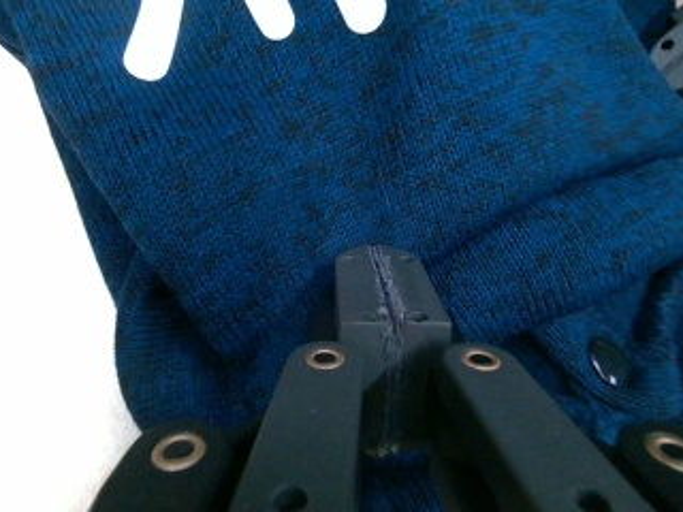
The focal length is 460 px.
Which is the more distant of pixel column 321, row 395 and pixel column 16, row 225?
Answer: Pixel column 16, row 225.
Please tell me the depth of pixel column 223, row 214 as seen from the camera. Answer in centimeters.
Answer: 11.8 centimetres.
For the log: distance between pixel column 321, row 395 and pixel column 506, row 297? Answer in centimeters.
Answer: 5.2 centimetres.
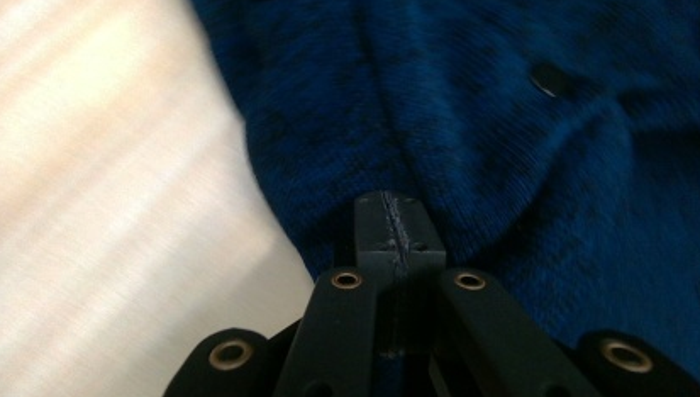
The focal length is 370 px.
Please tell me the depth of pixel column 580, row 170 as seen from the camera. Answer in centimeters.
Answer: 10.1 centimetres.
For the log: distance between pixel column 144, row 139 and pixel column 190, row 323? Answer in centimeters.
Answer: 5.7 centimetres.
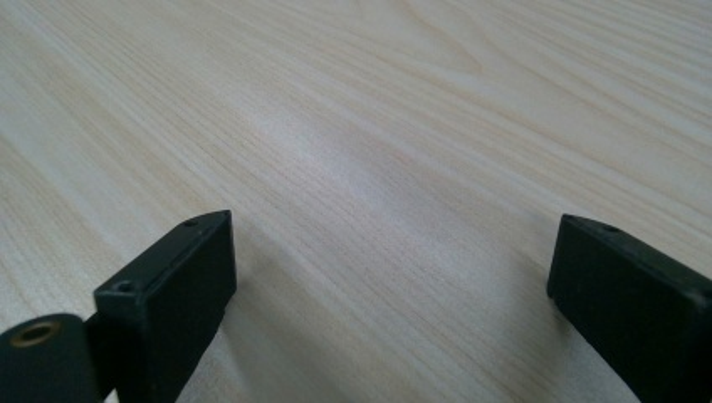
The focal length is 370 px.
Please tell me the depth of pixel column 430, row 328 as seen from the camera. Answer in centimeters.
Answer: 9.6 centimetres.
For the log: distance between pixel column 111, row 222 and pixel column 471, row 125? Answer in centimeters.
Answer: 12.1 centimetres.
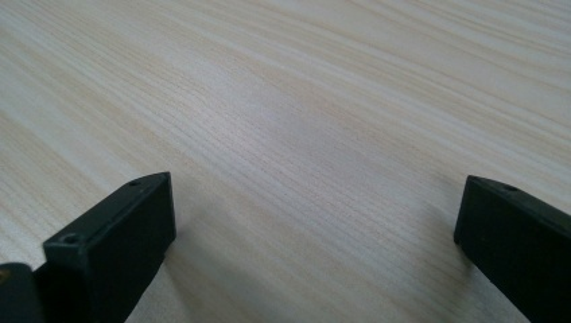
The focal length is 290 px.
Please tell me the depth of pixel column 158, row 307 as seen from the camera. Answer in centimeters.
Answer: 8.9 centimetres.
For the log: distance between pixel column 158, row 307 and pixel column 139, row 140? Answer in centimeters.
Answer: 6.2 centimetres.
